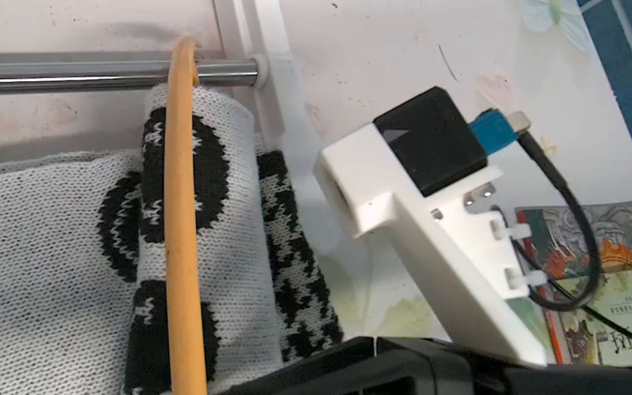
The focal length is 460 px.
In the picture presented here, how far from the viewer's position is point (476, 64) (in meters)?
0.469

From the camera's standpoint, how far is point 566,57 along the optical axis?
1.784 feet

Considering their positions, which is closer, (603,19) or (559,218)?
(559,218)

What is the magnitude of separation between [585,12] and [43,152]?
0.597 meters

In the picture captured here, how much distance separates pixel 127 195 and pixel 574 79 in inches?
18.40

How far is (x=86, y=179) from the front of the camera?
219 mm

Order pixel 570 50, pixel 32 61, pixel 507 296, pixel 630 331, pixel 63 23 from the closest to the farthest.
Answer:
pixel 507 296 < pixel 32 61 < pixel 63 23 < pixel 630 331 < pixel 570 50

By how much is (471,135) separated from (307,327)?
5.51 inches

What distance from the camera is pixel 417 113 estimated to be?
0.178 meters

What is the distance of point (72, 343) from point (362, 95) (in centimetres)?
27.7

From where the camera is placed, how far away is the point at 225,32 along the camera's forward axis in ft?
1.057

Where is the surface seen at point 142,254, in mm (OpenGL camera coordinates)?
(-78, -25, -198)

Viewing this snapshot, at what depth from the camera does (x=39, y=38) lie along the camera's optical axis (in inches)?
10.19

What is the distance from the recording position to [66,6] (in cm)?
27.3

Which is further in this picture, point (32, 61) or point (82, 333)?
point (32, 61)

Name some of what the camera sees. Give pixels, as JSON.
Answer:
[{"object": "orange hanger", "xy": [181, 223]}]

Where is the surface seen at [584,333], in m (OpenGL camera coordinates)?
(0.197, -0.099, -0.445)

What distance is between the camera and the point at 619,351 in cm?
46.1
